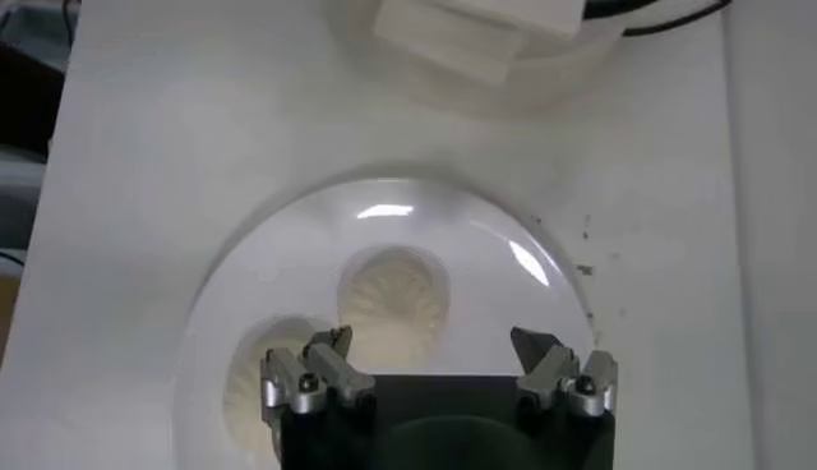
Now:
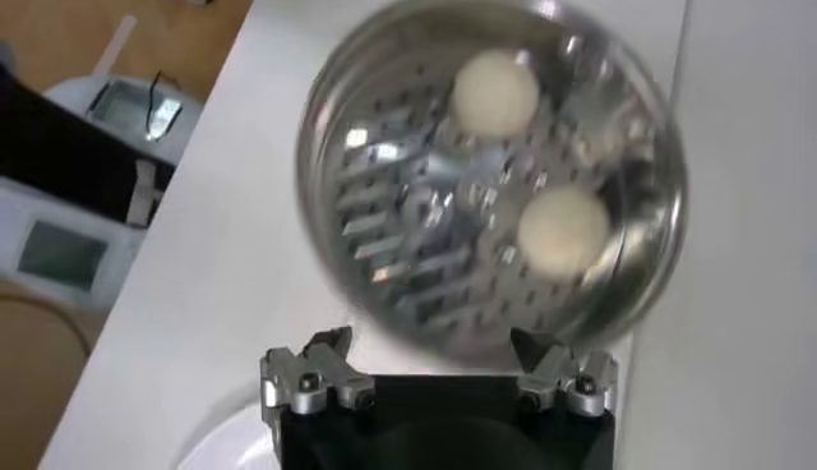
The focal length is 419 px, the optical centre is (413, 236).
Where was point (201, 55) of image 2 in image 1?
out of view
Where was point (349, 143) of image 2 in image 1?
out of view
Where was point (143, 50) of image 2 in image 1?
out of view
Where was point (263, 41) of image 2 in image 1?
out of view
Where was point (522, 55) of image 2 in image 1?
out of view
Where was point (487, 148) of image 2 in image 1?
out of view
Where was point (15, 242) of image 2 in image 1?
out of view
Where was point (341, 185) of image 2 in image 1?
out of view
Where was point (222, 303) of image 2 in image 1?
[201, 119]
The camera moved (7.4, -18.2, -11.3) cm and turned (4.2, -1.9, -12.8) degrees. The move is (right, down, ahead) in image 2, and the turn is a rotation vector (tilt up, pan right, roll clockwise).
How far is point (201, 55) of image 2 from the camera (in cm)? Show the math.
Match in image 1: out of view, so can't triangulate
Estimated depth: about 131.8 cm
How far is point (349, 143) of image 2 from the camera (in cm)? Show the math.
Match in image 1: out of view, so can't triangulate
Estimated depth: about 37.2 cm
